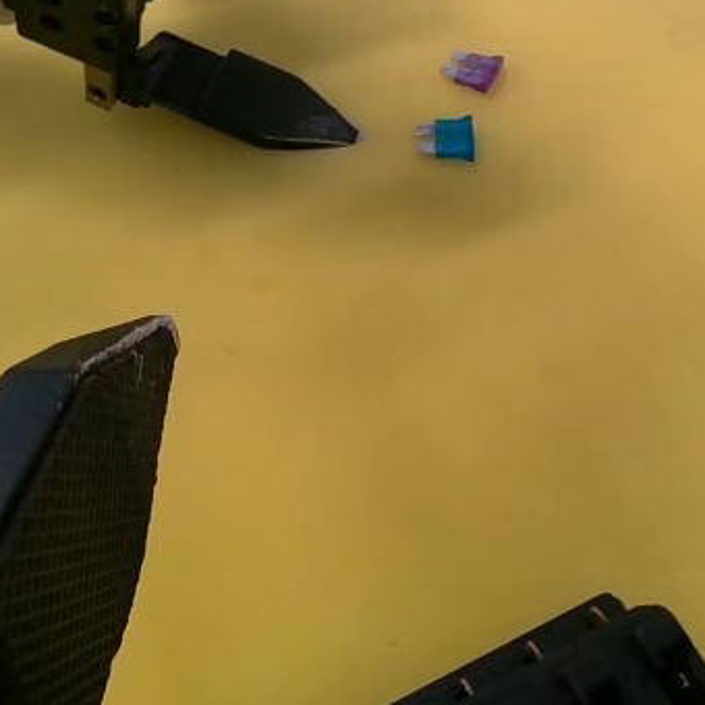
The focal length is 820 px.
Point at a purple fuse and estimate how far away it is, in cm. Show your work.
Location: (473, 71)
Edge pixels: (445, 68), (498, 75)
Size in pixels = √((498 - 445)² + (75 - 68)²) = 53 px
Physical size ≈ 1.8 cm
Depth = focal length · physical size / size in pixels = 820 · 1.8 / 53 = 27.8 cm
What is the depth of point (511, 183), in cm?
24.2
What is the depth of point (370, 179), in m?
0.238
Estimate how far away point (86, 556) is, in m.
0.073
